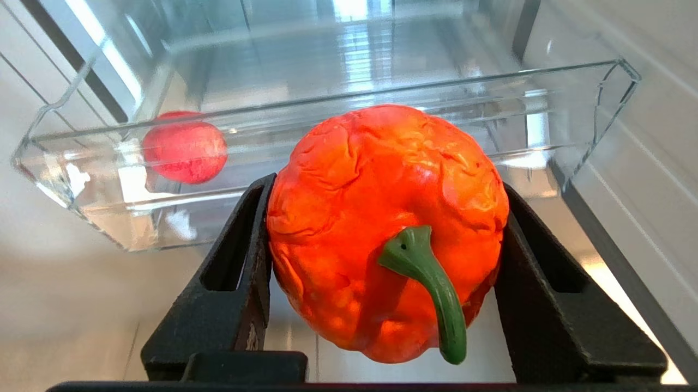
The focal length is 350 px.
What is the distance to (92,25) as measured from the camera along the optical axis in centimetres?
41.8

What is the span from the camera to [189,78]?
519mm

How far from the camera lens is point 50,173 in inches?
11.07

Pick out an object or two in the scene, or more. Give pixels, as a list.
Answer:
- clear drawer (338,98)

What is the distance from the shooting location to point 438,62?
0.512 meters
